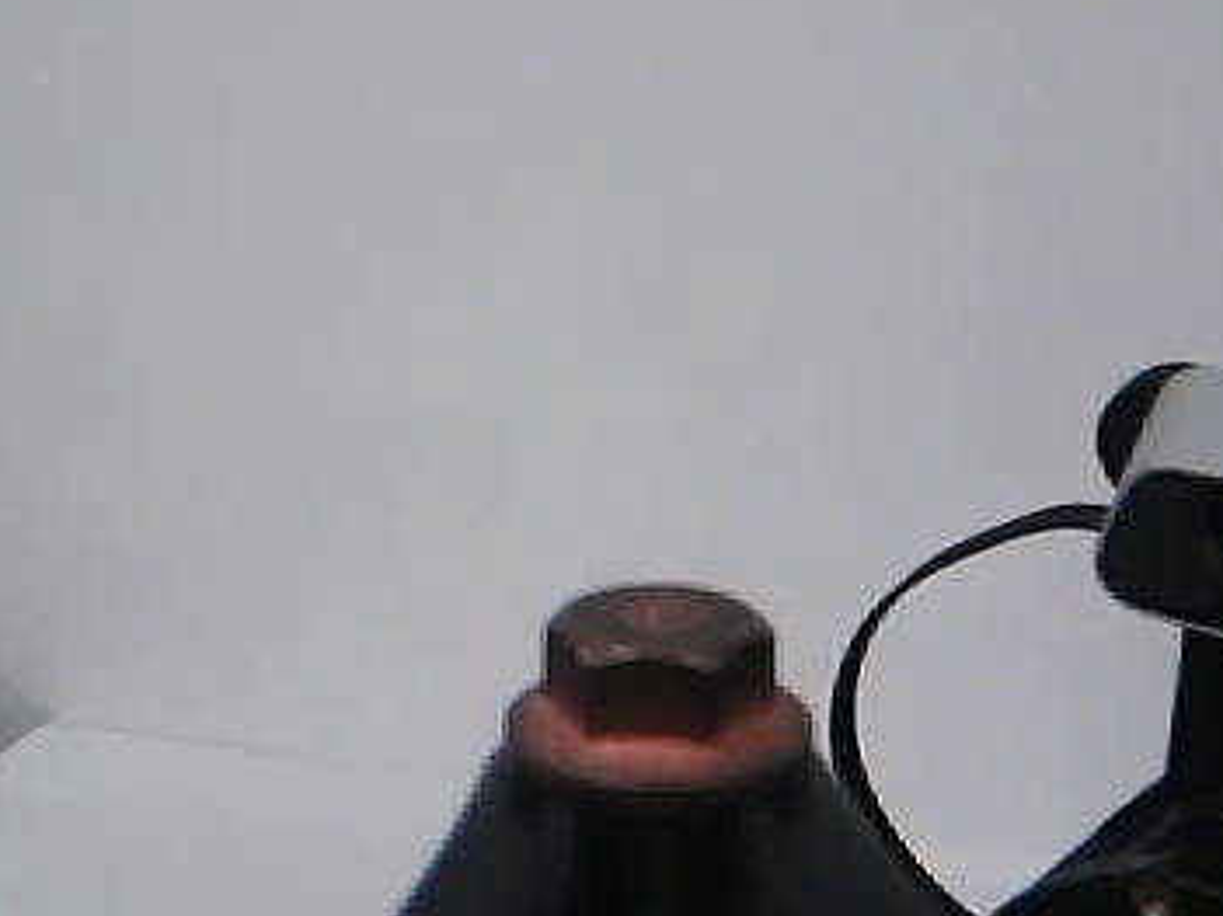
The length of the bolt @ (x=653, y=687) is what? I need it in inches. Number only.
0.6
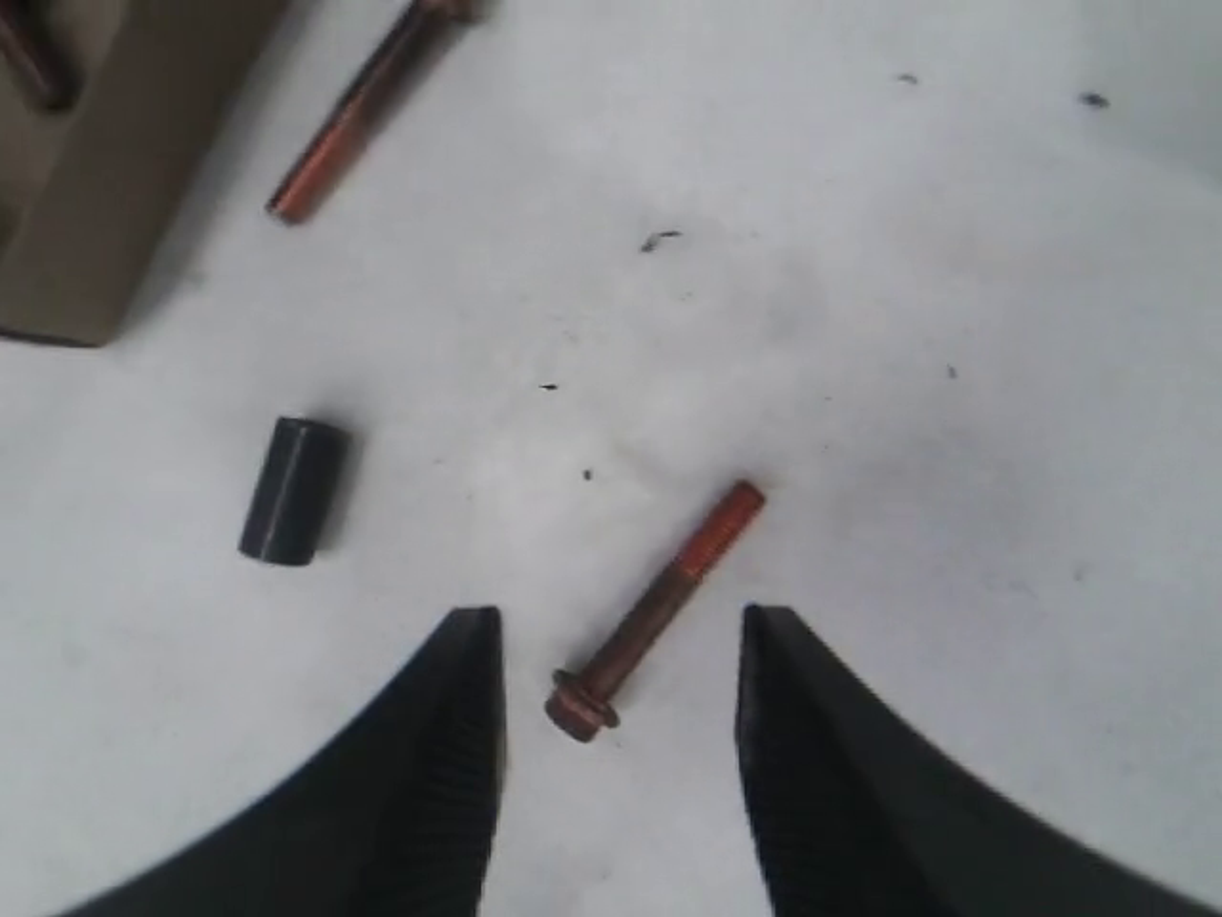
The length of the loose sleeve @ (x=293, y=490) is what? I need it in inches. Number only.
1.4
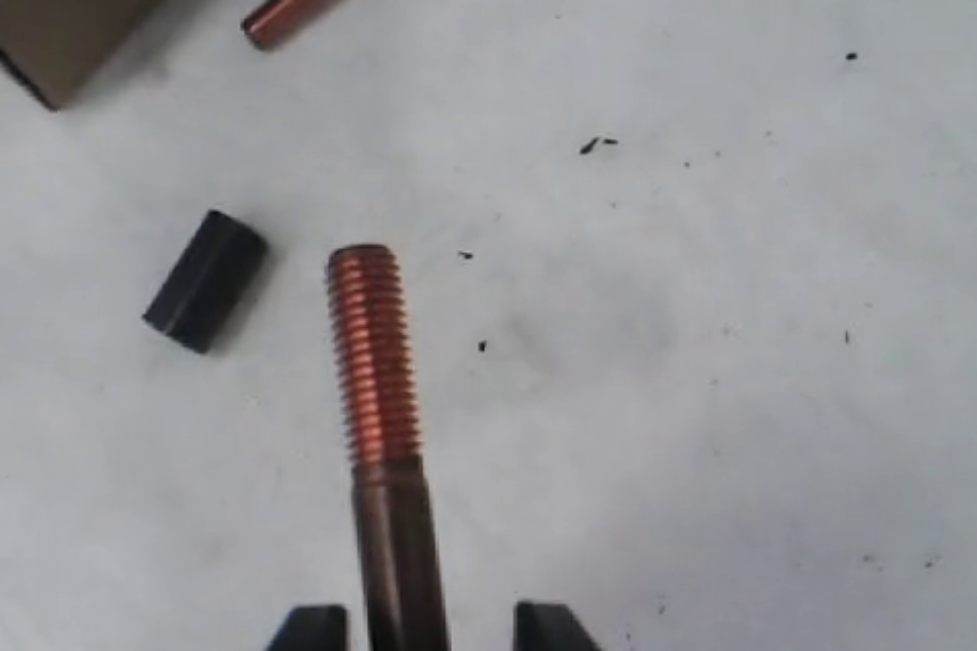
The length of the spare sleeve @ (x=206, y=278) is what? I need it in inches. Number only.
1.3
